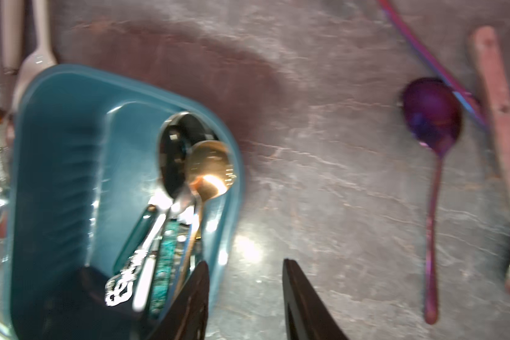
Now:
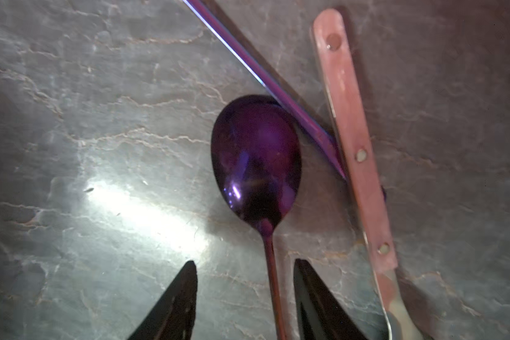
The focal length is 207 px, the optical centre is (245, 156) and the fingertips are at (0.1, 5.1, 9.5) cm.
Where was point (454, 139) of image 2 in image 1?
out of view
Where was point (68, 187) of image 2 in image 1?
[299, 134]
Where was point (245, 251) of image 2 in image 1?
[407, 180]
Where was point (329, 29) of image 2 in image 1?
[484, 37]
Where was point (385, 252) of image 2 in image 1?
out of view
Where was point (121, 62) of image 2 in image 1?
[346, 61]
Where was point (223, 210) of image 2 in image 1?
[395, 150]
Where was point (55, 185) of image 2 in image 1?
[292, 133]
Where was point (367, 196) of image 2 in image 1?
[508, 136]
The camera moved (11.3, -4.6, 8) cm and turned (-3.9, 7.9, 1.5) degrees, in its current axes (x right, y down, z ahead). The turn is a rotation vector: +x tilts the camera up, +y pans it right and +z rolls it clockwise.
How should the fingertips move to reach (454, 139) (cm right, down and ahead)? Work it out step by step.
In image 1: out of view, so can't triangulate
Depth ≈ 10.2 cm
Right of the camera = (x − centre x) × depth / focal length = (454 − 245) × 10.2 / 207 = 10.3 cm
Down from the camera = (y − centre y) × depth / focal length = (139 − 156) × 10.2 / 207 = -0.8 cm
Offset = (right, down, depth) − fingertips = (10.3, -0.8, 10.2) − (0.1, 5.1, 9.5) = (10.2, -5.9, 0.7) cm
Is that point where the fingertips would close? no
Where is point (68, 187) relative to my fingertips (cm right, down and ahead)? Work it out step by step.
In image 1: (299, 134)
Lens distortion: small
Without the rotation = (299, 134) rotated by (3.9, -7.9, -1.5) degrees = (269, 119)
Disparity in x = 269 − 68 = 201 px
Pixels from centre = 269 − 245 = 24 px
Depth = (focal length × move right − pixels from centre × move ahead) / disparity = (207 × 11.3 − 24 × 8) / 201 = (2339.1 − 192) / 201 = 2147.1 / 201 = 10.7 cm
Right of the camera = (x − centre x) × depth / focal length = (68 − 245) × 10.7 / 207 = -9.1 cm
Down from the camera = (y − centre y) × depth / focal length = (187 − 156) × 10.7 / 207 = 1.6 cm
Offset = (right, down, depth) − fingertips = (-9.1, 1.6, 10.7) − (0.1, 5.1, 9.5) = (-9.2, -3.5, 1.2) cm
Is that point where the fingertips would close? no
